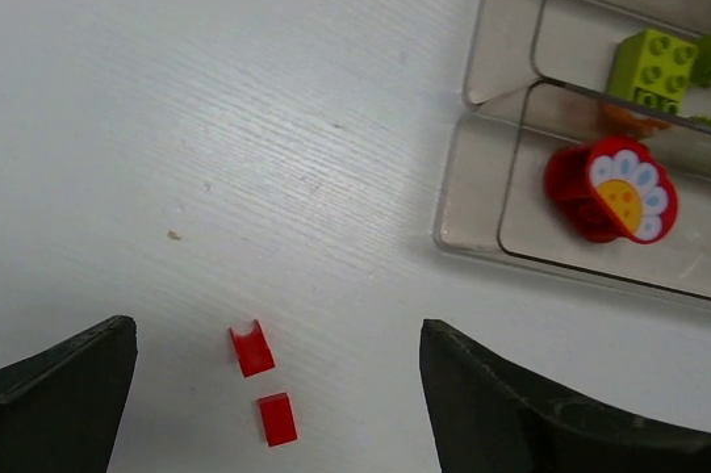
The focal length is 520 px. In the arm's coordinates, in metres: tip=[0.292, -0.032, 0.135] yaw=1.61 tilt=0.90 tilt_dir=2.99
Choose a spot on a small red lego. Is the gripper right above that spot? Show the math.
Small red lego: at (275, 407)
Going straight down, the gripper lands at: (232, 301)
Offset right in the picture ≈ 0.021 m
Offset up in the picture ≈ -0.056 m
Picture right, in the arm's axes = (cos(yaw), sin(yaw)) = (cos(1.61), sin(1.61)) = (-0.039, 0.999)
Picture up, in the arm's axes = (-sin(yaw), cos(yaw)) = (-0.999, -0.039)
Move = offset right * picture right + offset up * picture up = 0.021 * (-0.039, 0.999) + (-0.056) * (-0.999, -0.039) = (0.055, 0.023) m
Goal = tip + move = (0.292, -0.032) + (0.055, 0.023) = (0.347, -0.009) m
Length of the move = sqrt(0.055^2 + 0.023^2) = 0.060 m
Lined up (within 0.02 m)? 0.060 >= 0.02, so no
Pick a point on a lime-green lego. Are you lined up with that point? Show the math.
Lime-green lego: at (652, 62)
Going straight down, the gripper lands at: (232, 301)
Offset right in the picture ≈ 0.222 m
Offset up in the picture ≈ 0.127 m
Picture right, in the arm's axes = (cos(yaw), sin(yaw)) = (cos(1.61), sin(1.61)) = (-0.039, 0.999)
Picture up, in the arm's axes = (-sin(yaw), cos(yaw)) = (-0.999, -0.039)
Move = offset right * picture right + offset up * picture up = 0.222 * (-0.039, 0.999) + 0.127 * (-0.999, -0.039) = (-0.136, 0.217) m
Goal = tip + move = (0.292, -0.032) + (-0.136, 0.217) = (0.156, 0.185) m
Length of the move = sqrt((-0.136)^2 + 0.217^2) = 0.256 m
Lined up (within 0.02 m)? 0.256 >= 0.02, so no
